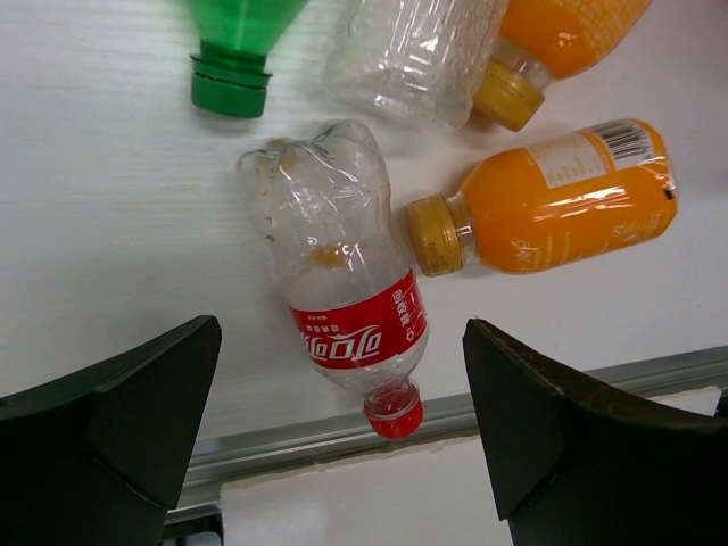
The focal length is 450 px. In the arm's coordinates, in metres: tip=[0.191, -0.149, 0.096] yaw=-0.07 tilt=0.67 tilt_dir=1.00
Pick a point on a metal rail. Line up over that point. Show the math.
Metal rail: pixel (296, 438)
Spot straight below the gripper: (312, 294)
Gap right in the picture ≈ 0.002 m
Gap up in the picture ≈ -0.109 m
Picture right, in the arm's axes = (cos(yaw), sin(yaw)) = (cos(-0.07), sin(-0.07)) = (0.998, -0.070)
Picture up, in the arm's axes = (-sin(yaw), cos(yaw)) = (0.070, 0.998)
Move = gap right * picture right + gap up * picture up = 0.002 * (0.998, -0.070) + (-0.109) * (0.070, 0.998) = (-0.006, -0.109) m
Target = tip + move = (0.191, -0.149) + (-0.006, -0.109) = (0.185, -0.258) m
Length of the move = sqrt((-0.006)^2 + (-0.109)^2) = 0.109 m
Lined up before moving (within 0.02 m)? 0.109 >= 0.02, so no
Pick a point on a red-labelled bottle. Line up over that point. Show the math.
Red-labelled bottle: pixel (341, 284)
Spot straight below the gripper: (312, 294)
Gap right in the picture ≈ 0.012 m
Gap up in the picture ≈ 0.004 m
Picture right, in the arm's axes = (cos(yaw), sin(yaw)) = (cos(-0.07), sin(-0.07)) = (0.998, -0.070)
Picture up, in the arm's axes = (-sin(yaw), cos(yaw)) = (0.070, 0.998)
Move = gap right * picture right + gap up * picture up = 0.012 * (0.998, -0.070) + 0.004 * (0.070, 0.998) = (0.012, 0.003) m
Target = tip + move = (0.191, -0.149) + (0.012, 0.003) = (0.203, -0.146) m
Length of the move = sqrt(0.012^2 + 0.003^2) = 0.012 m
Lined up before moving (within 0.02 m)? 0.012 < 0.02, so yes
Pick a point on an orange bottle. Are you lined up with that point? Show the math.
Orange bottle: pixel (559, 199)
Spot straight below the gripper: (312, 294)
Gap right in the picture ≈ 0.110 m
Gap up in the picture ≈ 0.035 m
Picture right, in the arm's axes = (cos(yaw), sin(yaw)) = (cos(-0.07), sin(-0.07)) = (0.998, -0.070)
Picture up, in the arm's axes = (-sin(yaw), cos(yaw)) = (0.070, 0.998)
Move = gap right * picture right + gap up * picture up = 0.110 * (0.998, -0.070) + 0.035 * (0.070, 0.998) = (0.112, 0.027) m
Target = tip + move = (0.191, -0.149) + (0.112, 0.027) = (0.303, -0.122) m
Length of the move = sqrt(0.112^2 + 0.027^2) = 0.115 m
Lined up (within 0.02 m)? 0.115 >= 0.02, so no
